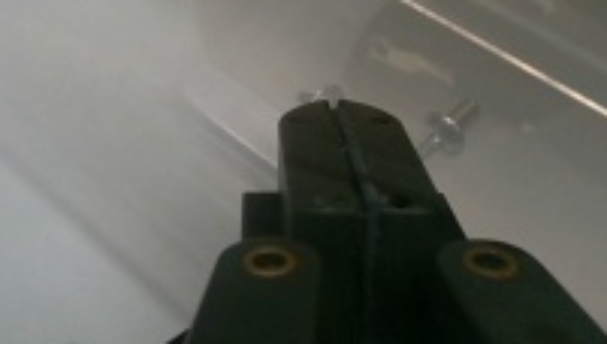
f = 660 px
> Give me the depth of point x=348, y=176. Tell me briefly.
Depth: 8.9 cm.
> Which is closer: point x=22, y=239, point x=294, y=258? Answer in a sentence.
Point x=294, y=258 is nearer the lens.
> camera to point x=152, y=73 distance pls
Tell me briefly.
Maybe 16.3 cm.
